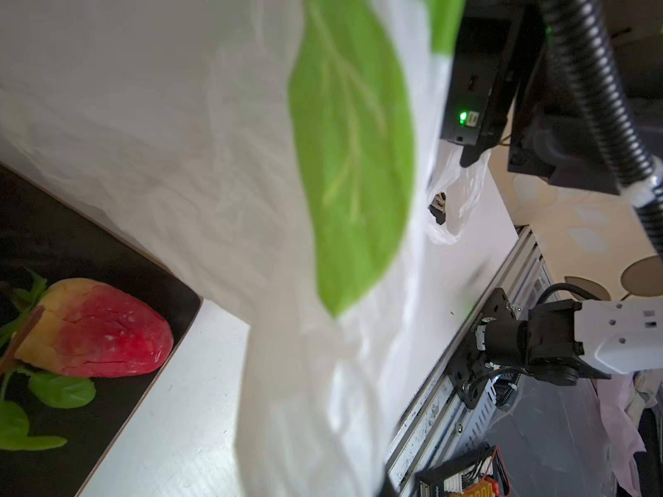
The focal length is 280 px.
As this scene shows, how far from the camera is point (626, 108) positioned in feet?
0.221

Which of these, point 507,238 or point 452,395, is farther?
point 507,238

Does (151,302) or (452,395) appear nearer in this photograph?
(151,302)

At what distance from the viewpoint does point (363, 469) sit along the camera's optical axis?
2.45 inches

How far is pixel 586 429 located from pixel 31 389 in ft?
2.828

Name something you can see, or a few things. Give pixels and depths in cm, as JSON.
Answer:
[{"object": "tray", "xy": [58, 232], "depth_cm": 19.1}, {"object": "strawberry", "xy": [96, 331], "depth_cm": 16.5}]

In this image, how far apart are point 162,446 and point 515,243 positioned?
625 mm

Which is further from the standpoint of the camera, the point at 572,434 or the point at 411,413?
the point at 572,434

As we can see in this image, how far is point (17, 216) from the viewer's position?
0.603 feet

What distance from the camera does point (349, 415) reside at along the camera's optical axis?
0.079 meters

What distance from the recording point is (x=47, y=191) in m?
0.194

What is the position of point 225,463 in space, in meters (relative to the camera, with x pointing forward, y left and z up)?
(0.230, 0.085, -0.162)

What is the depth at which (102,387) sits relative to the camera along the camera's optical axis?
19.0 centimetres

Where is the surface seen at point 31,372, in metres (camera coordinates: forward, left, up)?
(0.173, 0.174, -0.067)

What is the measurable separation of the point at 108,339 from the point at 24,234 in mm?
86

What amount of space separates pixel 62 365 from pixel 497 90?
249mm

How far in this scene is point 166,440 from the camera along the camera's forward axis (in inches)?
8.42

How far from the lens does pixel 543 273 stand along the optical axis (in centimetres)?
58.6
